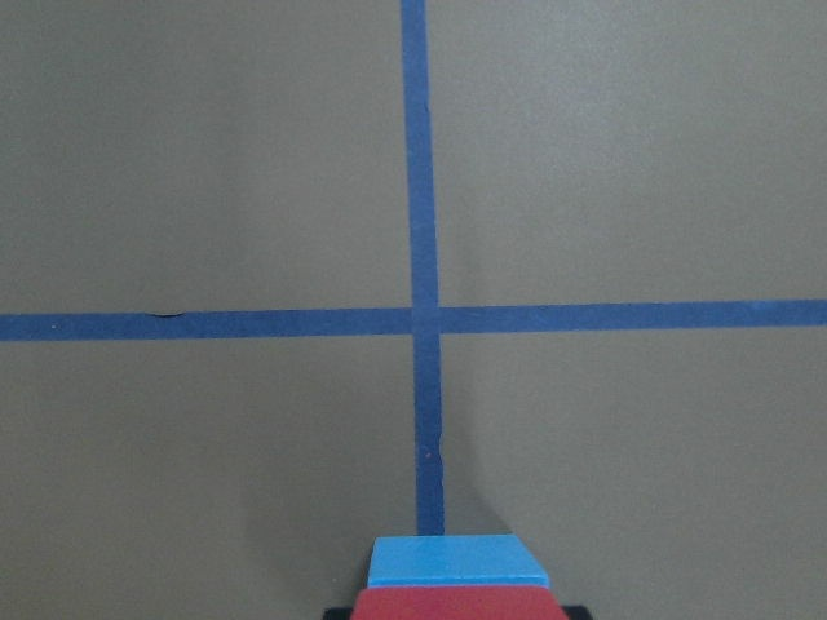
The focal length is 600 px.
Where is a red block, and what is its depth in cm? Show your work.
Pixel: (411, 601)
Edges: (357, 602), (556, 602)
Apparent size = 556 − 357 = 199 px
Physical size ≈ 5.1 cm
Depth = focal length × physical size / apparent size = 600 × 5.1 / 199 = 15.4 cm
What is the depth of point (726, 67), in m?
0.24
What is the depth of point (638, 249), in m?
0.23
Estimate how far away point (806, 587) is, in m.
0.21
